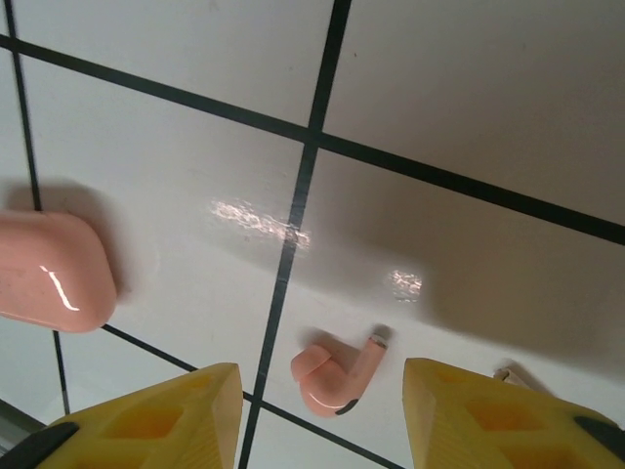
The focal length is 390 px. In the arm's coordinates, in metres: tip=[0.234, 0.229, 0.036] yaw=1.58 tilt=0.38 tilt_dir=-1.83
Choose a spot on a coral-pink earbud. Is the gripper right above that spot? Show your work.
Coral-pink earbud: pixel (330, 390)
Spot straight below the gripper: (349, 325)
Error right in the image: about -0.002 m
Error up in the image: about -0.016 m
Image right, in the arm's axes = (cos(yaw), sin(yaw)) = (cos(1.58), sin(1.58)) = (-0.009, 1.000)
Image up, in the arm's axes = (-sin(yaw), cos(yaw)) = (-1.000, -0.009)
Move = error right * image right + error up * image up = -0.002 * (-0.009, 1.000) + (-0.016) * (-1.000, -0.009) = (0.016, -0.002) m
New position = tip + move = (0.234, 0.229) + (0.016, -0.002) = (0.250, 0.227) m
Length of the move = sqrt(0.016^2 + (-0.002)^2) = 0.016 m
Lined up (within 0.02 m)? 0.016 < 0.02, so yes
